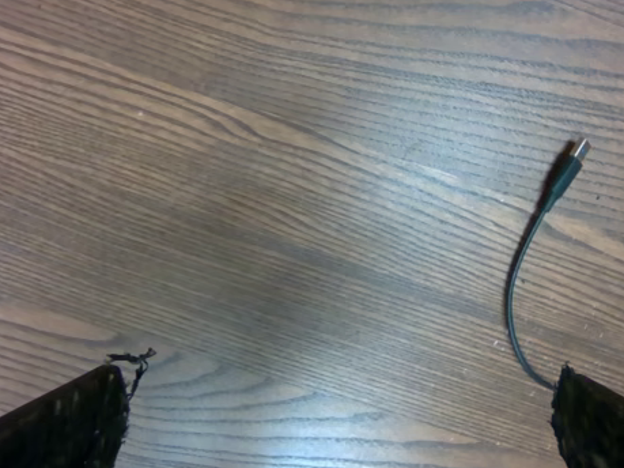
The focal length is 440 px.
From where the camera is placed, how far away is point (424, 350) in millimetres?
289

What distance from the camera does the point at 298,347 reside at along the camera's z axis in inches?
11.54

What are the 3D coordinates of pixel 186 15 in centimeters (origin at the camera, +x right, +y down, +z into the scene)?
(-7.5, -13.2, 27.3)

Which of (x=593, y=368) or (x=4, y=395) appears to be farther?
(x=4, y=395)

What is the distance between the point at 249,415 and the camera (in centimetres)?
30.0

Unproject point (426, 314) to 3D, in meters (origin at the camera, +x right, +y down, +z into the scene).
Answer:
(0.076, 0.053, 0.286)

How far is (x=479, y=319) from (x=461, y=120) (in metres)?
0.130

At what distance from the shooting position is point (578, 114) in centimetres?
26.7

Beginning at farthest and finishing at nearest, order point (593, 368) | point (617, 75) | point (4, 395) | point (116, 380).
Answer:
point (4, 395) > point (593, 368) > point (617, 75) > point (116, 380)

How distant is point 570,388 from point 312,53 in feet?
0.787

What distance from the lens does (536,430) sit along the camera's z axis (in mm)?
292

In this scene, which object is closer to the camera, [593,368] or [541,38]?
[541,38]

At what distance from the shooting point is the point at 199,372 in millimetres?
299

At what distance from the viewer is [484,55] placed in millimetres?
266

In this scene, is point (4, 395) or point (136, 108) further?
point (4, 395)

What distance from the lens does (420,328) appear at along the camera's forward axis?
288 millimetres

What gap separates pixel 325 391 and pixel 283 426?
0.125 ft

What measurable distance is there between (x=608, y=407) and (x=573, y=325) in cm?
24.5

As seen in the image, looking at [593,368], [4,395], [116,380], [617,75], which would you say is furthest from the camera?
[4,395]

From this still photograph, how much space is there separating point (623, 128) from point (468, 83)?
105 mm

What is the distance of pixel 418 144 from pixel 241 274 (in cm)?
13.9

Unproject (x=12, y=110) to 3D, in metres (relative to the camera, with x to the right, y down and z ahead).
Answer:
(-0.183, -0.076, 0.286)

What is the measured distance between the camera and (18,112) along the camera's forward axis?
0.285 m
